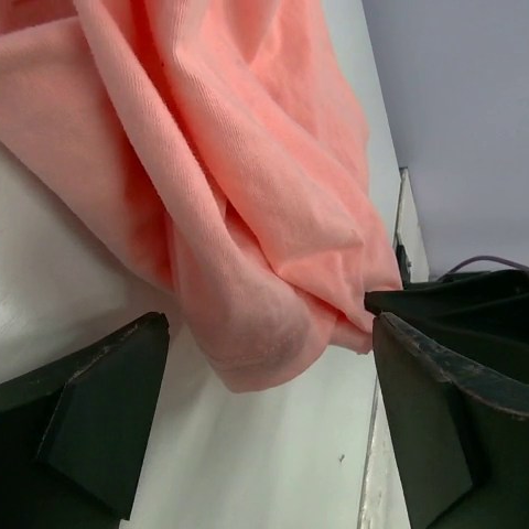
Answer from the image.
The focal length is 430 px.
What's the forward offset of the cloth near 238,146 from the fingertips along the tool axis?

About 3.9 centimetres.

